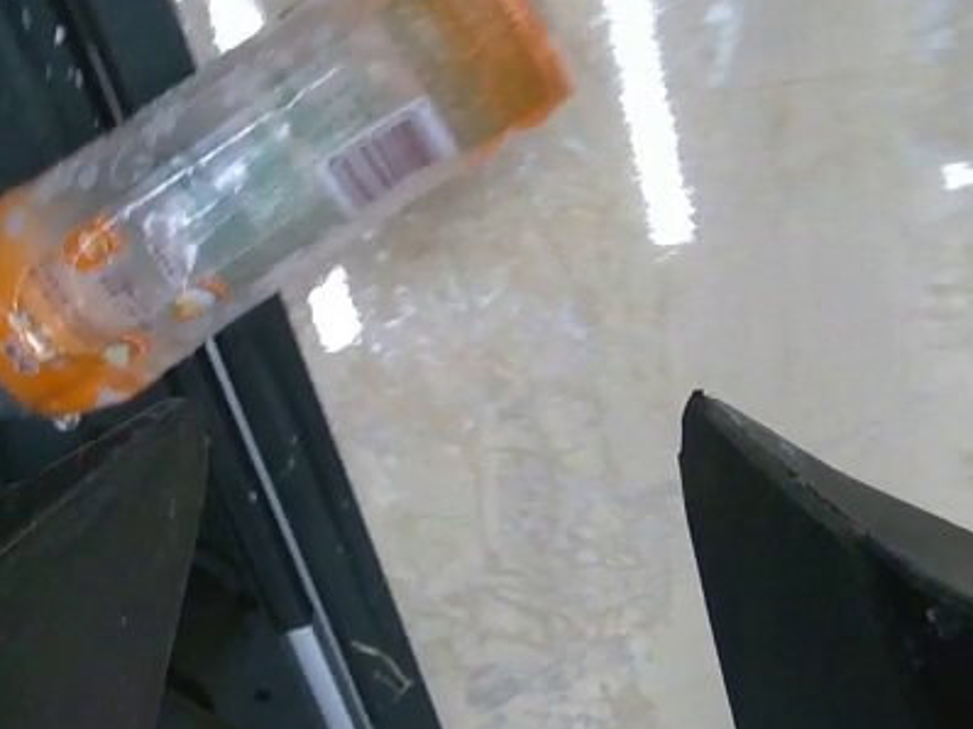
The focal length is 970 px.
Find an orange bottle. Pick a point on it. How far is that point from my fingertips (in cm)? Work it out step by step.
Where the fingertips would meet: at (440, 414), depth ≈ 14.9 cm
Orange bottle: at (96, 277), depth ≈ 24.3 cm
Forward = object depth − fingertip depth = 24.3 − 14.9 = 9.4 cm
Right of the fingertips ≈ -8.8 cm
Down from the fingertips ≈ -2.3 cm
Distance = √(forward² + right² + down²) = √(9.4² + (-8.8)² + (-2.3)²) = 13.1 cm
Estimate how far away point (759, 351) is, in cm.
34.0
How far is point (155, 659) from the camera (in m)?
0.122
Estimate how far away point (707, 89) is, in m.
0.307
